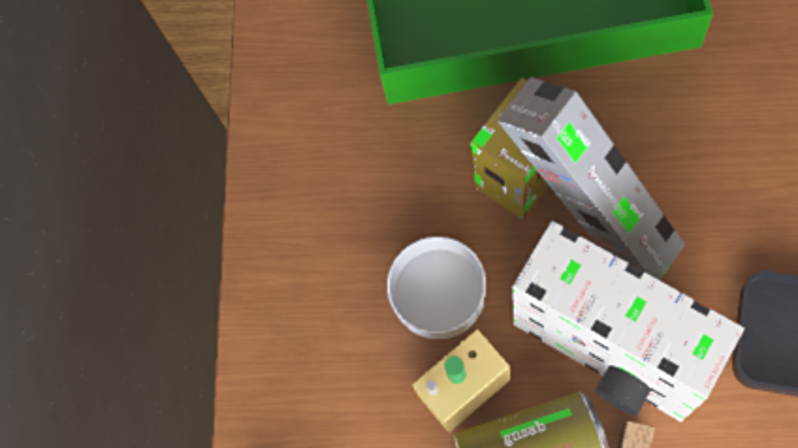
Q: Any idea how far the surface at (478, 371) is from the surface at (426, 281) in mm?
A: 118
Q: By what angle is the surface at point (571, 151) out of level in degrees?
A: 54
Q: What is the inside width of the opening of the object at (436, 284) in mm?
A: 76
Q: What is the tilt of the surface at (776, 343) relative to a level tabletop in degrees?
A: 0
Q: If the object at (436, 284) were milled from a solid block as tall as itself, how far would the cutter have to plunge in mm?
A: 29
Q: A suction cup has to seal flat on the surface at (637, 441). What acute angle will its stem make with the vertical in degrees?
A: 0
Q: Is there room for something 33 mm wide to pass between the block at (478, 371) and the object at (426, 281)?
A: no
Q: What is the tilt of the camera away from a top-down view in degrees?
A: 17
